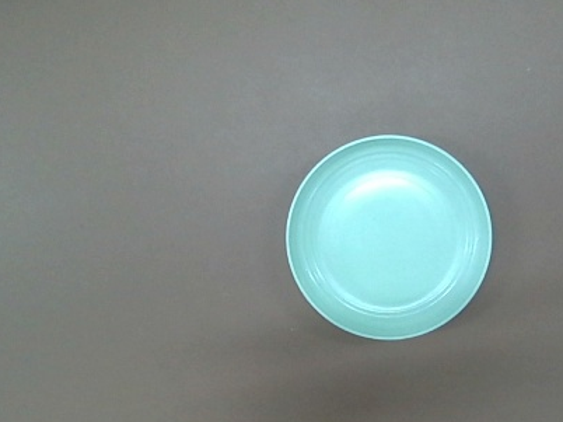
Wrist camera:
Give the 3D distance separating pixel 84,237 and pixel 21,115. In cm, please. 13.7 cm
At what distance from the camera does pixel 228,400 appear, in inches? 22.5 in
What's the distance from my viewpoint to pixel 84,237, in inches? 23.2 in
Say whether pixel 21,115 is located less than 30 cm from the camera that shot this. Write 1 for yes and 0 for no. 0
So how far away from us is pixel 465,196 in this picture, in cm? 50.5 cm
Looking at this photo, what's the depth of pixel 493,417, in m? 0.524 m
